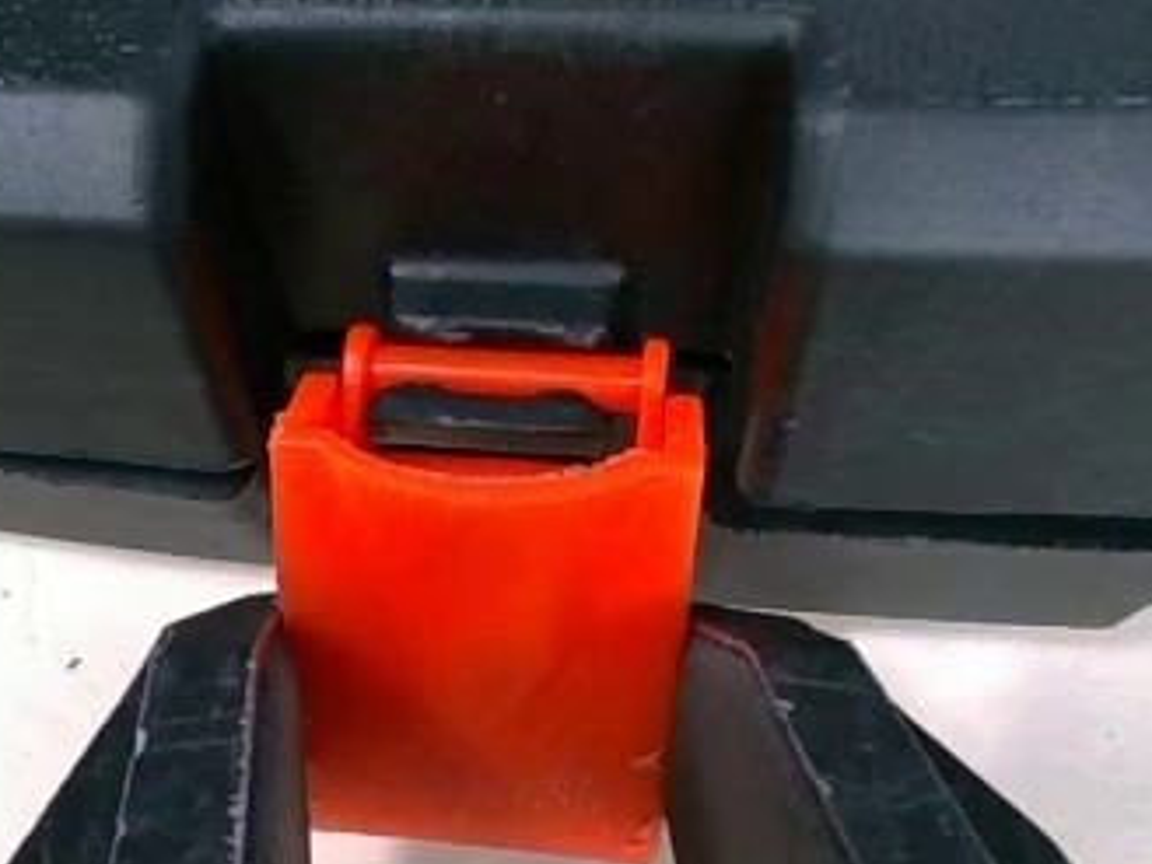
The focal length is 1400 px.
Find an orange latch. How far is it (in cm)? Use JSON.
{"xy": [484, 610], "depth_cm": 9.6}
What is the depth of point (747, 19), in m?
0.073
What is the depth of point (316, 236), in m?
0.089
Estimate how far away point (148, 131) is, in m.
0.076
